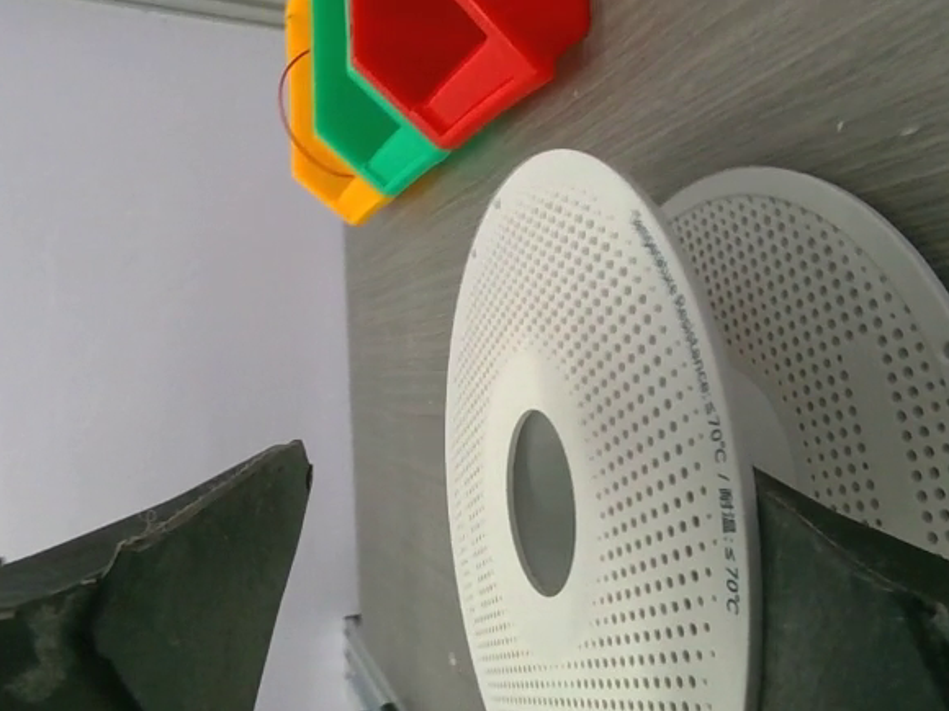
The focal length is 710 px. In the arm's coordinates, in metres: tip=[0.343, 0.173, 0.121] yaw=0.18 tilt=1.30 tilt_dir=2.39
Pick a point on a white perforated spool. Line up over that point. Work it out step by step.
White perforated spool: at (607, 368)
Going straight down, the gripper lands at: (597, 462)
Offset right in the image ≈ 0.007 m
Offset up in the image ≈ 0.020 m
Image right, in the arm's axes = (cos(yaw), sin(yaw)) = (cos(0.18), sin(0.18)) = (0.984, 0.179)
Image up, in the arm's axes = (-sin(yaw), cos(yaw)) = (-0.179, 0.984)
Move = offset right * image right + offset up * image up = 0.007 * (0.984, 0.179) + 0.020 * (-0.179, 0.984) = (0.003, 0.021) m
New position = tip + move = (0.343, 0.173) + (0.003, 0.021) = (0.346, 0.194) m
Length of the move = sqrt(0.003^2 + 0.021^2) = 0.021 m
Lined up to begin with (within 0.02 m)? 0.021 >= 0.02, so no
